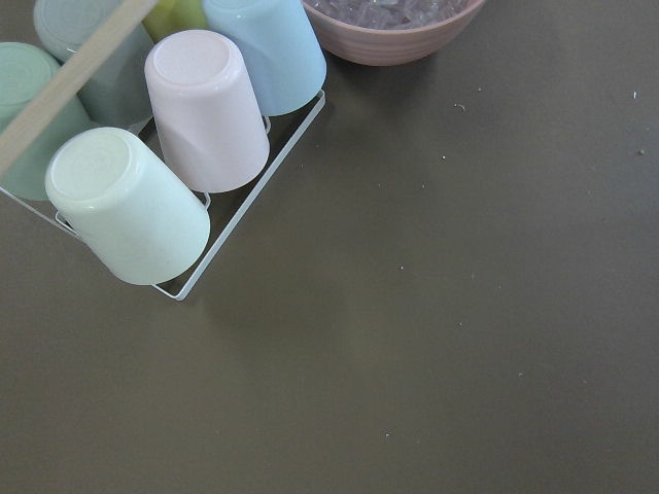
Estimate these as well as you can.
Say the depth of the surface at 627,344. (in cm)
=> 38.7
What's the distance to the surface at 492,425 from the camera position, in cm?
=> 37.1
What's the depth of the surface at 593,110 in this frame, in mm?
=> 445
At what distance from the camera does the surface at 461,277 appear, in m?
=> 0.403
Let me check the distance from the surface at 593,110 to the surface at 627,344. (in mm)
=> 214
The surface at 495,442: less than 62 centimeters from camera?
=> yes
